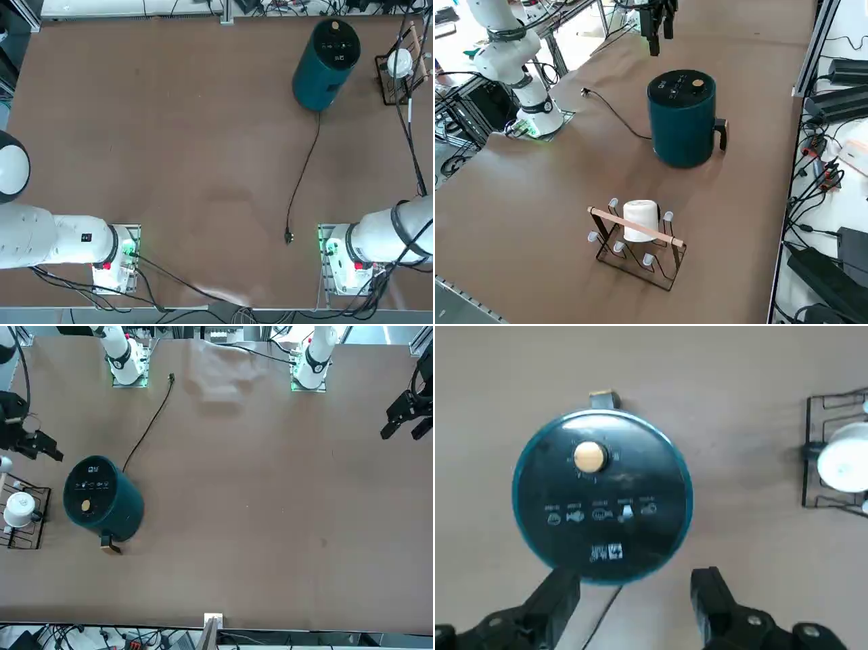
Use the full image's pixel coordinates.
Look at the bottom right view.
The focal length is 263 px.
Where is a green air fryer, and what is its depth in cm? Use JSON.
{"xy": [601, 496], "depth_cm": 29.7}
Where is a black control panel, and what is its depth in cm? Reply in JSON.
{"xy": [604, 509], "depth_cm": 30.0}
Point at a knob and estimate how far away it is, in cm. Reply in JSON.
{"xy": [590, 456], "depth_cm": 27.0}
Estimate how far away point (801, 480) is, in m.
0.55
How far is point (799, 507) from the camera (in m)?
0.56
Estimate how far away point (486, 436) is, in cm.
54.9
